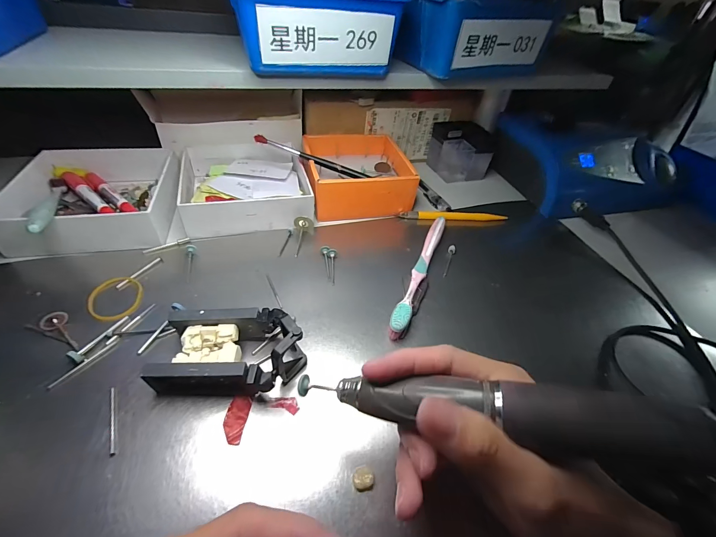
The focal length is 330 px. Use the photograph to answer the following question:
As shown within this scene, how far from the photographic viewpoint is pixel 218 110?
443 millimetres

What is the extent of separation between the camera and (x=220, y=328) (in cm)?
23.1

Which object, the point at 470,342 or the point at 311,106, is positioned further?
the point at 311,106

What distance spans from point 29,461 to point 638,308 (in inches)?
22.75

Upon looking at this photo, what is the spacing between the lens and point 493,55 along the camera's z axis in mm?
338

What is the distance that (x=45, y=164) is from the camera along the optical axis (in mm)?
362

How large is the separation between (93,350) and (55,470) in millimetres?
173

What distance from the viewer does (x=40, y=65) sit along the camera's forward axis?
26.9cm

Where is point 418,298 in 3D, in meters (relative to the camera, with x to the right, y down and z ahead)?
(0.054, 0.026, 0.291)

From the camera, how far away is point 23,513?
10.89 inches

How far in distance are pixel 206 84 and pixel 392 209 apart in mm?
226

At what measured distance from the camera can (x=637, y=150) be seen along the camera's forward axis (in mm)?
442

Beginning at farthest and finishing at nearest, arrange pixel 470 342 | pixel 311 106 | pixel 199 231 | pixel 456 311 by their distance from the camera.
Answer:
pixel 311 106, pixel 199 231, pixel 456 311, pixel 470 342

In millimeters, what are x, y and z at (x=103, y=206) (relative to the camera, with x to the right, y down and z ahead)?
(-245, -59, 313)

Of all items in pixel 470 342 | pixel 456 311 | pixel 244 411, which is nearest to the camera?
pixel 244 411

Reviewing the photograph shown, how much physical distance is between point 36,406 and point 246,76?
0.352 m

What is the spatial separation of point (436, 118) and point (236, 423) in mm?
451

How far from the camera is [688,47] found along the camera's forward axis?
0.474 metres

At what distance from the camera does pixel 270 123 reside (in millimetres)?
421

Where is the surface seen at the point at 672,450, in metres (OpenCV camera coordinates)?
(0.211, 0.122, 0.218)

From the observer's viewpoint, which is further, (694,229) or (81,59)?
(694,229)

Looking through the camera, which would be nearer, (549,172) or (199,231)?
(199,231)

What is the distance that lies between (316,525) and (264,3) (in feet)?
1.121
